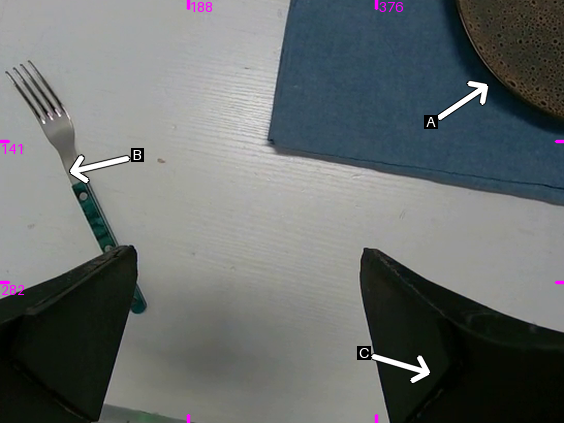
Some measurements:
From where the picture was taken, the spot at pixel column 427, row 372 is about 90 millimetres away.
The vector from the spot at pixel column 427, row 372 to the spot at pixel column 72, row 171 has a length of 316 millimetres.
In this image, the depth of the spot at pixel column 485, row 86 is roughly 328 millimetres.
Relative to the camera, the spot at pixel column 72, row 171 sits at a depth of 323 millimetres.
